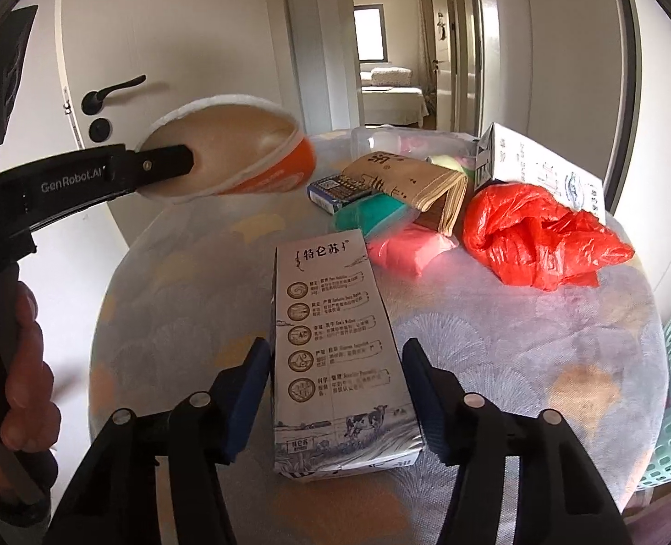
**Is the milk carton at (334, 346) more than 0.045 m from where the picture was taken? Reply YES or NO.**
YES

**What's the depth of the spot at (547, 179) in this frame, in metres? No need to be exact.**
approximately 0.16 m

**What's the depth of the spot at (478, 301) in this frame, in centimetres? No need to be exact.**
approximately 15 cm

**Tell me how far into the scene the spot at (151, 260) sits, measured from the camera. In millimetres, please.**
approximately 231 mm

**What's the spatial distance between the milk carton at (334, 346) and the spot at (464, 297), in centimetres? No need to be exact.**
approximately 9 cm

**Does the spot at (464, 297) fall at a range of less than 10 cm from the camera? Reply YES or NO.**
NO

